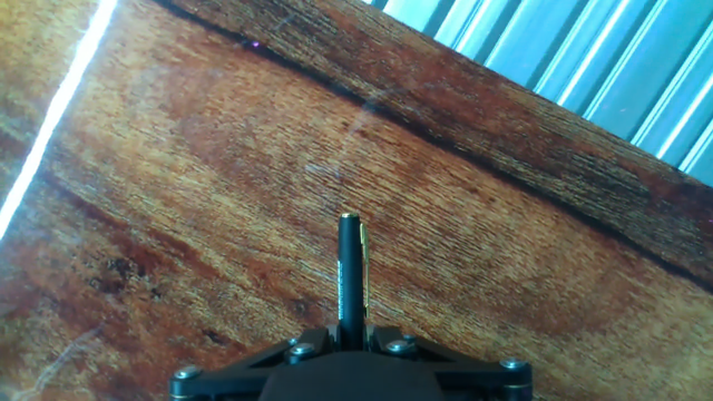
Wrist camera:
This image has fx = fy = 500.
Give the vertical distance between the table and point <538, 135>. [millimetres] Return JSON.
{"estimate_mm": 0}
